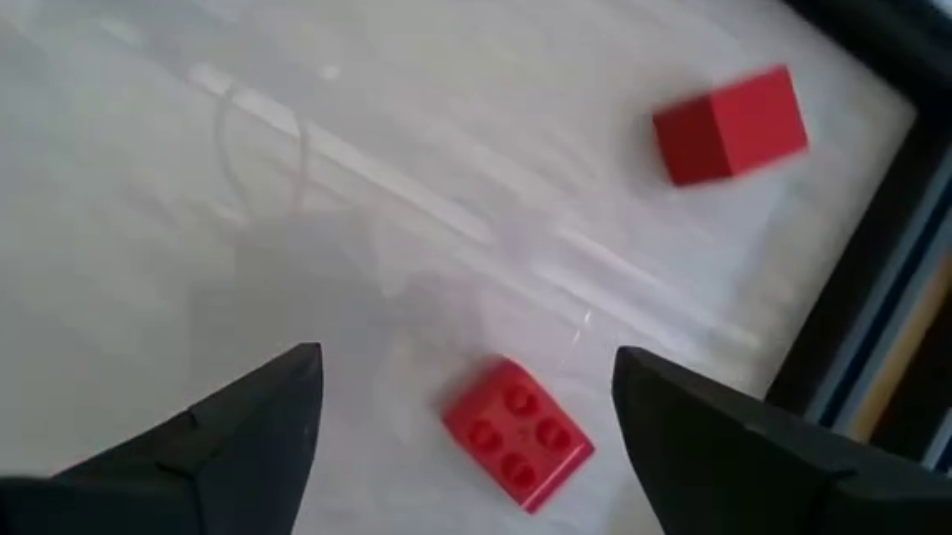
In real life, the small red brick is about 5 cm long.
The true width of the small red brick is 3 cm.
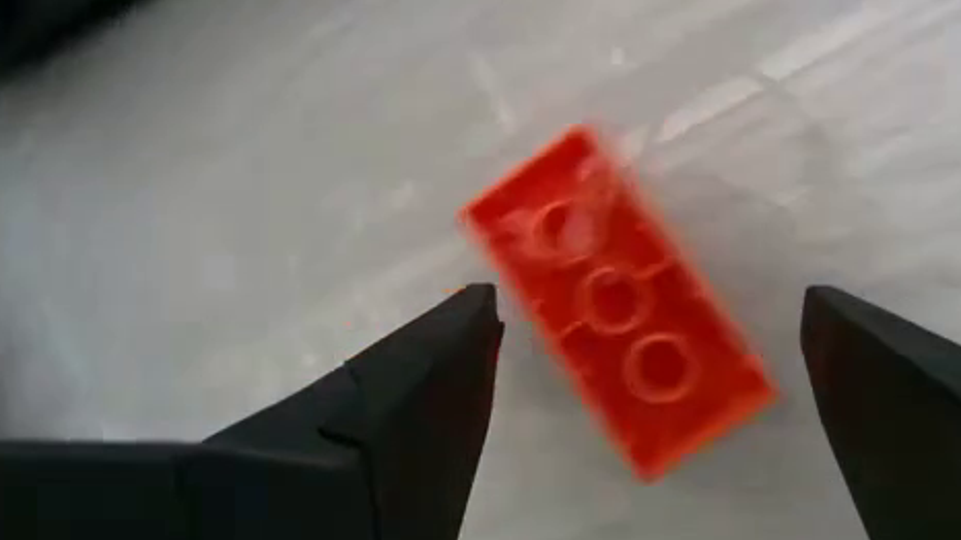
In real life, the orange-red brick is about 6 cm long.
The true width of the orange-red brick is 3 cm.
